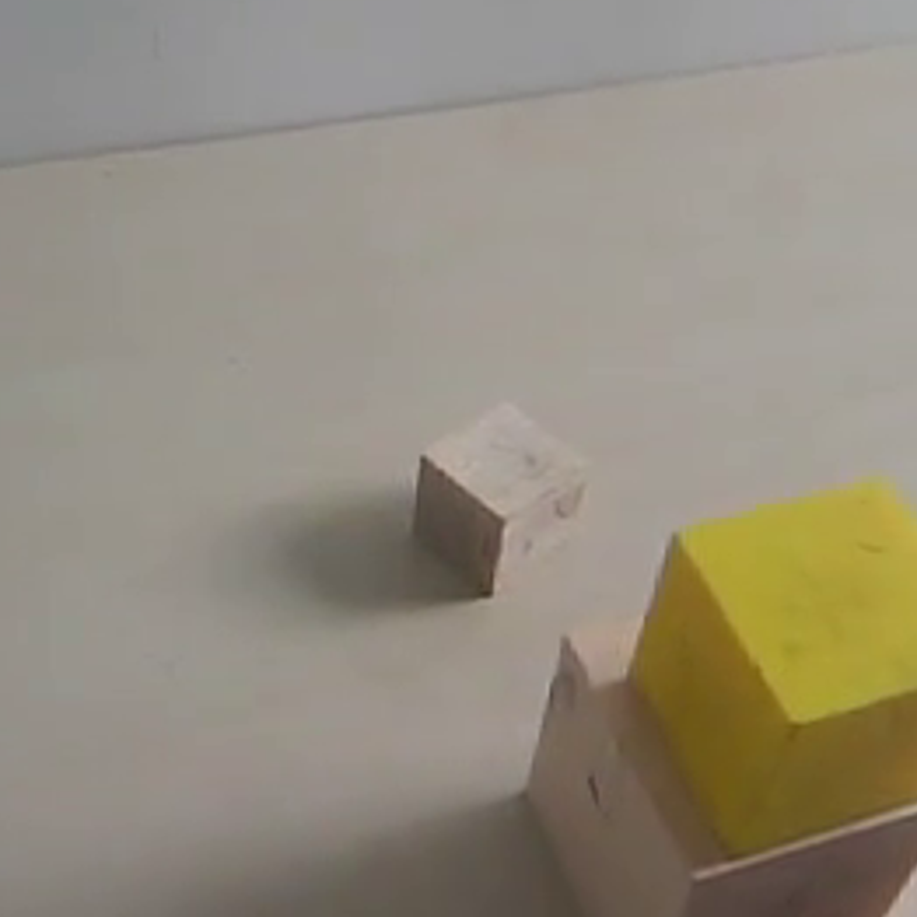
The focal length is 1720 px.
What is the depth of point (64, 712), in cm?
51.7
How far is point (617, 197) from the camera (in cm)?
71.2
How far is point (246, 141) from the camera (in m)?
0.701
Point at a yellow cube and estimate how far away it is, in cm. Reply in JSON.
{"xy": [817, 659], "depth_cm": 39.2}
